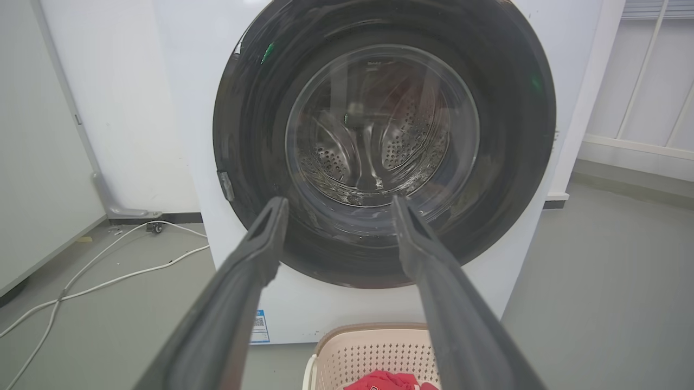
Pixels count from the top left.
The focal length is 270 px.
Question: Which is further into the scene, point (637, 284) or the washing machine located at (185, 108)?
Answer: point (637, 284)

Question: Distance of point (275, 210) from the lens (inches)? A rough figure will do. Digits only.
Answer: 4

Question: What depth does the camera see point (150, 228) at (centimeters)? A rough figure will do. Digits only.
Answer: 108

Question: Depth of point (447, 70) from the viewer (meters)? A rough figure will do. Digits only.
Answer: 0.37

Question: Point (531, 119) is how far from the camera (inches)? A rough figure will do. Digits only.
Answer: 15

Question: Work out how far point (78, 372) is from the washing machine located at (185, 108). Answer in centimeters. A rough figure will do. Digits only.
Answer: 69

